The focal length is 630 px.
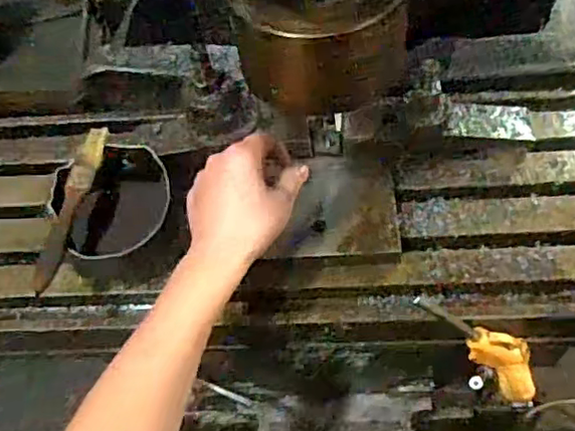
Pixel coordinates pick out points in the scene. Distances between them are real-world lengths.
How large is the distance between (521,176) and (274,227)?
24.1 cm

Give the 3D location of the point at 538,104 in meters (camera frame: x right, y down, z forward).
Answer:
(0.239, -0.106, 0.603)

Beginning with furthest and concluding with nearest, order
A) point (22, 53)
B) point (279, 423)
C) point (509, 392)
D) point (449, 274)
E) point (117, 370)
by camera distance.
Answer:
1. point (22, 53)
2. point (279, 423)
3. point (509, 392)
4. point (449, 274)
5. point (117, 370)

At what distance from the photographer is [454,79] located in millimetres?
607

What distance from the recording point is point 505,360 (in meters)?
0.493

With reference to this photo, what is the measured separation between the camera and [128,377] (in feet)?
1.194

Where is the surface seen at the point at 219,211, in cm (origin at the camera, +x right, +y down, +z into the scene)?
(-4.7, -0.3, 44.1)

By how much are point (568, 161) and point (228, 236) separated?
31.9 cm

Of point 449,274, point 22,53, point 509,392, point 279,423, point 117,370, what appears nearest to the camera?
point 117,370

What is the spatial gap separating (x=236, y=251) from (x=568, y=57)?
395mm

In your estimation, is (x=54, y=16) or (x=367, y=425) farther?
(x=54, y=16)

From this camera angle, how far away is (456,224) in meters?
0.533

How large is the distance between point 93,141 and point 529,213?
370 mm

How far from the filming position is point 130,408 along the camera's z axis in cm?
35.2

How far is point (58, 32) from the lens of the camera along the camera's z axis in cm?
141.6

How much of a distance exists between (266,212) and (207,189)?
0.047 meters

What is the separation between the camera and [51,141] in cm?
66.5

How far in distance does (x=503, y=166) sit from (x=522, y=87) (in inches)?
4.03

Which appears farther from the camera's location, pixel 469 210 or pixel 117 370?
pixel 469 210

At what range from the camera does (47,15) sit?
1400 mm

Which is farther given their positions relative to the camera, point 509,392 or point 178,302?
point 509,392

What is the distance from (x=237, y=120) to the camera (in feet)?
1.722

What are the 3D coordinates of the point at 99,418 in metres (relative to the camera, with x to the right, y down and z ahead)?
(-0.103, 0.111, 0.346)
